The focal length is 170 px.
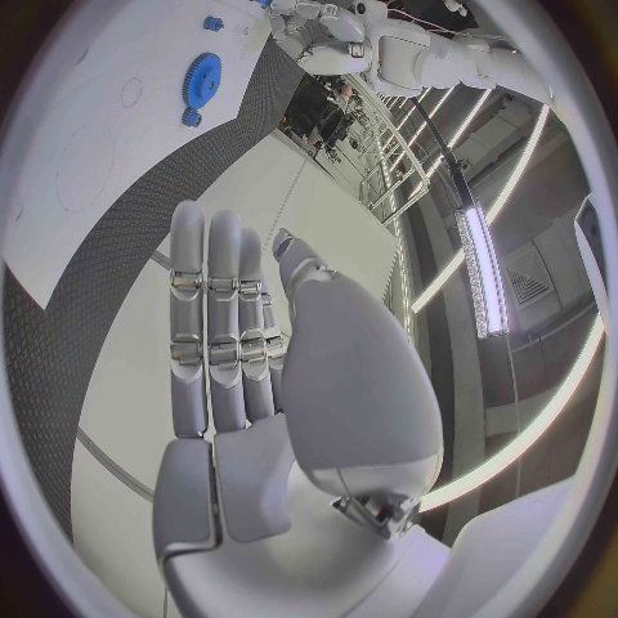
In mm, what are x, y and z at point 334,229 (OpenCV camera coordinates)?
(229, -466, 1221)

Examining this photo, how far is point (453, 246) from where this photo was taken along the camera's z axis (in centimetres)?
204.5

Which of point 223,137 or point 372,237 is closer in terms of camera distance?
point 223,137

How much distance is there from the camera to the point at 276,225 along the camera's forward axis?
110.8 cm

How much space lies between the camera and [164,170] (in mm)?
170

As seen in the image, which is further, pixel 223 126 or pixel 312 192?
pixel 312 192

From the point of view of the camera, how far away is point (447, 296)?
75.77 inches

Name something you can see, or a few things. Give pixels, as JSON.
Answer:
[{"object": "gear", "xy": [202, 76]}]

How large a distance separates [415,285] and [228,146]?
2706 millimetres

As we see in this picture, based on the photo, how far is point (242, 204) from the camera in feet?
3.413

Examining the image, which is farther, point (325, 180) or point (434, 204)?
point (434, 204)

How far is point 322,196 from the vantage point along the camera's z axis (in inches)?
46.79

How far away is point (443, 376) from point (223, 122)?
8.207 ft

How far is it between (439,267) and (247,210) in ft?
8.527

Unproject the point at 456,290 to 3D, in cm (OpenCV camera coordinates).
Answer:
(206.7, -19.9, 180.0)

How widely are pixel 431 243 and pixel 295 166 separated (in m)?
2.408

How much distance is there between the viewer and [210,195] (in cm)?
96.2

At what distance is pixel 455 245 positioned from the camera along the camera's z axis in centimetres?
203.3
